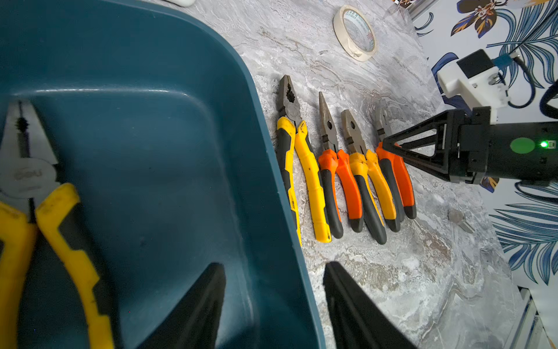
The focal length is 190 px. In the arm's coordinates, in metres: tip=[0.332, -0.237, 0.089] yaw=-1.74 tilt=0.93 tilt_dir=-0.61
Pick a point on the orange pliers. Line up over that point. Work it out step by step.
Orange pliers: at (334, 158)
Spot straight below the gripper: (230, 262)
Error right in the image: about 0.105 m
Error up in the image: about 0.095 m
Image right, in the arm's axes = (cos(yaw), sin(yaw)) = (cos(-1.74), sin(-1.74)) = (-0.168, -0.986)
Image up, in the arm's axes = (-sin(yaw), cos(yaw)) = (0.986, -0.168)
Move = error right * image right + error up * image up = 0.105 * (-0.168, -0.986) + 0.095 * (0.986, -0.168) = (0.076, -0.119) m
New position = tip + move = (0.332, -0.237) + (0.076, -0.119) = (0.408, -0.356) m
Distance to move = sqrt(0.076^2 + (-0.119)^2) = 0.141 m
Already lined up (within 0.02 m)? 0.141 >= 0.02, so no
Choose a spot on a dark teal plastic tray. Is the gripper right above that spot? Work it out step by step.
Dark teal plastic tray: at (138, 86)
Spot straight below the gripper: (230, 262)
Error right in the image: about -0.084 m
Error up in the image: about 0.121 m
Image right, in the arm's axes = (cos(yaw), sin(yaw)) = (cos(-1.74), sin(-1.74)) = (-0.168, -0.986)
Image up, in the arm's axes = (-sin(yaw), cos(yaw)) = (0.986, -0.168)
Move = error right * image right + error up * image up = -0.084 * (-0.168, -0.986) + 0.121 * (0.986, -0.168) = (0.133, 0.062) m
New position = tip + move = (0.332, -0.237) + (0.133, 0.062) = (0.465, -0.175) m
Distance to move = sqrt(0.133^2 + 0.062^2) = 0.147 m
Lined up (within 0.02 m)? 0.147 >= 0.02, so no
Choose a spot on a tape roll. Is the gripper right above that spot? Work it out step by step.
Tape roll: at (349, 17)
Spot straight below the gripper: (230, 262)
Error right in the image: about 0.193 m
Error up in the image: about 0.373 m
Image right, in the arm's axes = (cos(yaw), sin(yaw)) = (cos(-1.74), sin(-1.74)) = (-0.168, -0.986)
Image up, in the arm's axes = (-sin(yaw), cos(yaw)) = (0.986, -0.168)
Move = error right * image right + error up * image up = 0.193 * (-0.168, -0.986) + 0.373 * (0.986, -0.168) = (0.335, -0.253) m
New position = tip + move = (0.332, -0.237) + (0.335, -0.253) = (0.667, -0.490) m
Distance to move = sqrt(0.335^2 + (-0.253)^2) = 0.420 m
Lined up (within 0.02 m)? 0.420 >= 0.02, so no
